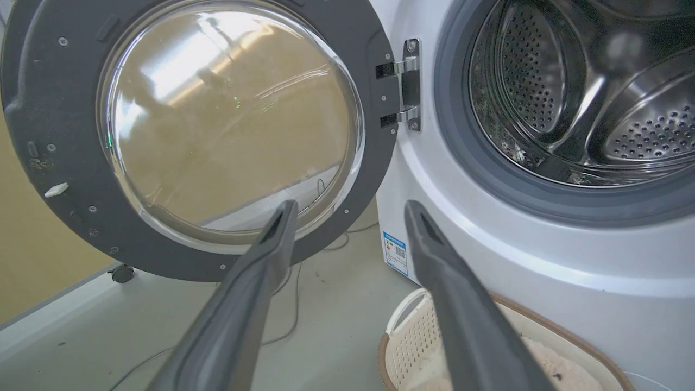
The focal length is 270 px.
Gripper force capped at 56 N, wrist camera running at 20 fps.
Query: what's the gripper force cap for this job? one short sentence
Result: The gripper force is capped at 56 N.
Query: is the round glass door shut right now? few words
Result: No, it's wide open.
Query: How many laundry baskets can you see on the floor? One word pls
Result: One
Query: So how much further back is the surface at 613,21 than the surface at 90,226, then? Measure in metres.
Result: 0.157 metres
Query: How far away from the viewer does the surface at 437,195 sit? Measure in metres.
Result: 0.482 metres
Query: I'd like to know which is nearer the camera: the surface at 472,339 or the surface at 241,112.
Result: The surface at 472,339
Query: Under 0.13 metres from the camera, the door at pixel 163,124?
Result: No
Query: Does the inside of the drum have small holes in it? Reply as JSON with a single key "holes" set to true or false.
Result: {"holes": true}
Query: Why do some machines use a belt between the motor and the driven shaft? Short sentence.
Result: A belt transfers the motor's rotation to the shaft and can change its speed through pulley sizes.
